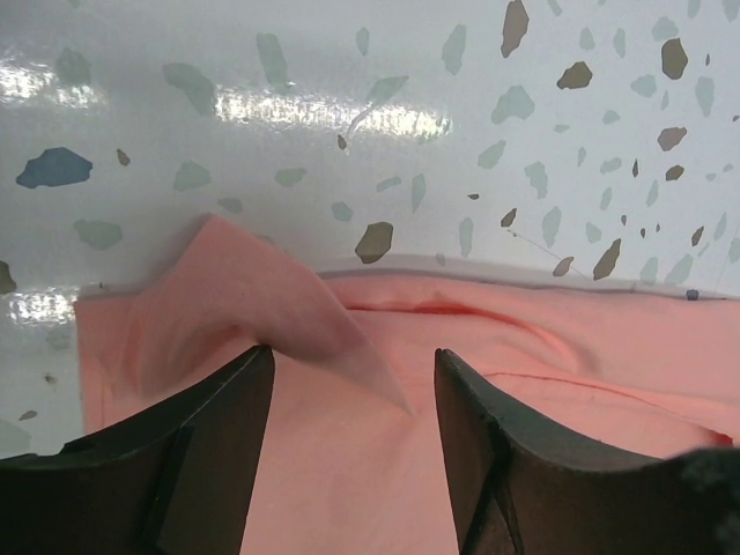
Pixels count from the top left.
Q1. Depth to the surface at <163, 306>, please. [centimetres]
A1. Somewhere near 15.4 centimetres.

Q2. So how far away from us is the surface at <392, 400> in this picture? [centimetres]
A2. Approximately 21.2 centimetres.

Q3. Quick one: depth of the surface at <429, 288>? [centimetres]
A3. Approximately 19.4 centimetres.

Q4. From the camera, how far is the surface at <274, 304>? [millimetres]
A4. That's 161 millimetres.

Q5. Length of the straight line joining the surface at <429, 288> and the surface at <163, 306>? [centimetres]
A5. It's about 10.4 centimetres.

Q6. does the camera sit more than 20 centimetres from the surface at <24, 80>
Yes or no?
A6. no

